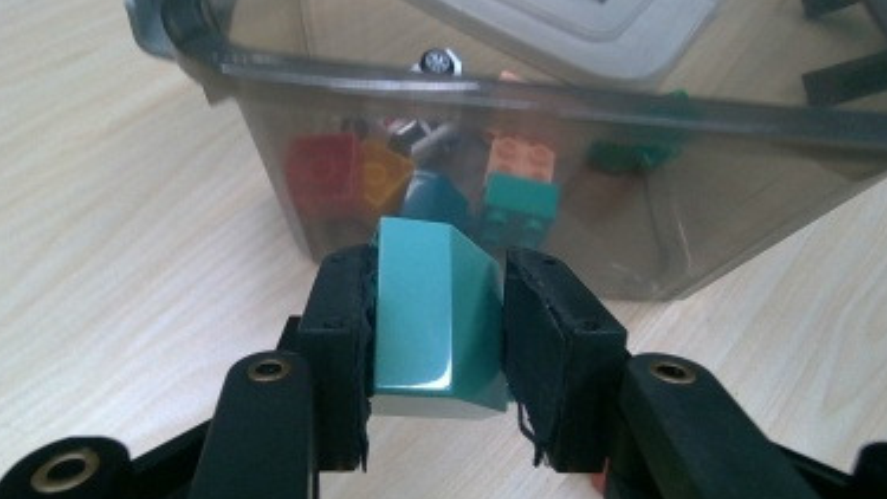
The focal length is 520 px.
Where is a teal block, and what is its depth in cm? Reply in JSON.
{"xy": [521, 199], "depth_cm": 17.3}
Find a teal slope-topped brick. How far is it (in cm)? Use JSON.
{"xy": [438, 377], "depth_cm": 8.7}
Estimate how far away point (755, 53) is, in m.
0.242
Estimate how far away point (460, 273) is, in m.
0.099
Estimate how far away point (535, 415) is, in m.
0.085
